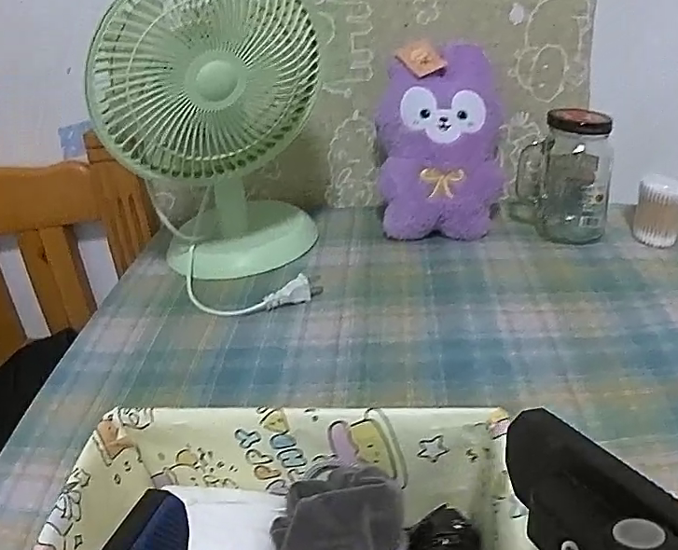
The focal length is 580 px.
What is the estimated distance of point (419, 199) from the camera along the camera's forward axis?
0.607m

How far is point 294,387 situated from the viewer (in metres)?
0.429

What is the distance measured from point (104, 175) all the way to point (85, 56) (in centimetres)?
16.1

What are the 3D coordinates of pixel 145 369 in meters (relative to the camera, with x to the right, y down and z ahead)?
(-0.166, 0.077, 0.463)

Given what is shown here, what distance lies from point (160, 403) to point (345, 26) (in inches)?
18.21

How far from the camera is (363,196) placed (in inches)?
28.71

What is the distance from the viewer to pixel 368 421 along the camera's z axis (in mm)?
251

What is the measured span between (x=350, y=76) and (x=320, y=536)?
1.837 ft

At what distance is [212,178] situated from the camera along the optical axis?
0.531 metres

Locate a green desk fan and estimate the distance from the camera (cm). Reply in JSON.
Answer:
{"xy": [204, 97], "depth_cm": 46.1}

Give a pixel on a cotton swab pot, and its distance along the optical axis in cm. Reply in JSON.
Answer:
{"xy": [661, 213], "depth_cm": 57.1}

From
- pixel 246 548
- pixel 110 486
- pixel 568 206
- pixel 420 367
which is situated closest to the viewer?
pixel 246 548

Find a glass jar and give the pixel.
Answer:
[573,177]

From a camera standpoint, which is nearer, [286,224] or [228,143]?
[228,143]

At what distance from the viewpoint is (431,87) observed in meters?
0.599

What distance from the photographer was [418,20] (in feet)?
2.034

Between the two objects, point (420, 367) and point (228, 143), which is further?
point (228, 143)

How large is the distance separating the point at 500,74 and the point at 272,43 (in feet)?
0.988

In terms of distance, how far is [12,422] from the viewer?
0.765 metres

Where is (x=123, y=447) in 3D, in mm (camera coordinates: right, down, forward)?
(-108, 82, 261)

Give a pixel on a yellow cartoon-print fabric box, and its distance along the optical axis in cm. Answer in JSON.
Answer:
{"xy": [297, 427], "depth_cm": 25.5}

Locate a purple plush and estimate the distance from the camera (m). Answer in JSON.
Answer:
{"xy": [439, 152], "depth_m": 0.591}
